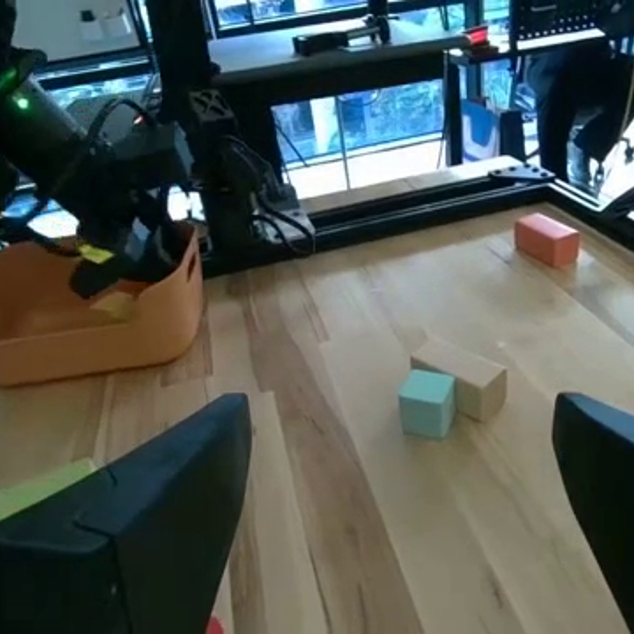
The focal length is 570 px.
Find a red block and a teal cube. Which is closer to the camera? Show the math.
Red block: at (545, 236), depth ≈ 53.8 cm
Teal cube: at (427, 405), depth ≈ 36.0 cm
Compare the depths: 36.0 < 53.8
Closer to the camera: teal cube
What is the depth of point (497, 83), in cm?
294.7
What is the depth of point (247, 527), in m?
0.329
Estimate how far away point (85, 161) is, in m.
0.424
